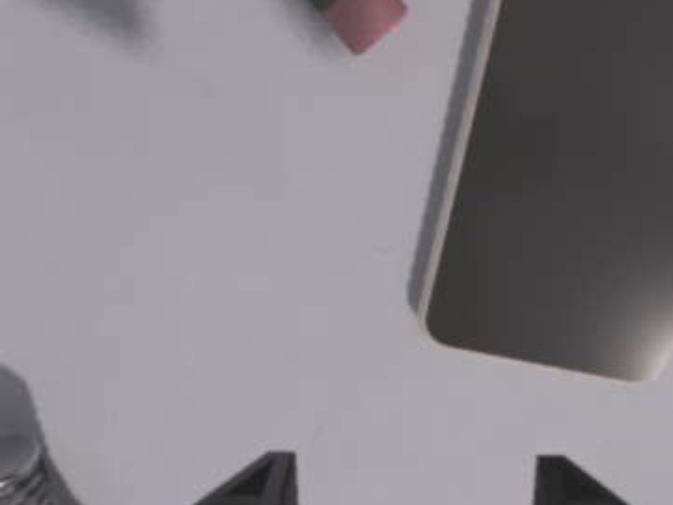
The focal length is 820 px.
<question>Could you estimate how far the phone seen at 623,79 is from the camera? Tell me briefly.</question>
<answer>18.4 cm, roughly.</answer>
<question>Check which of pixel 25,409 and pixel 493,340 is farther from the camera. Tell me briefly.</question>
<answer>Pixel 25,409, I'd say.</answer>
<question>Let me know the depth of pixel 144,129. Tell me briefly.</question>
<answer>21.1 cm, roughly.</answer>
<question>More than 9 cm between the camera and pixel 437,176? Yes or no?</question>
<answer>yes</answer>
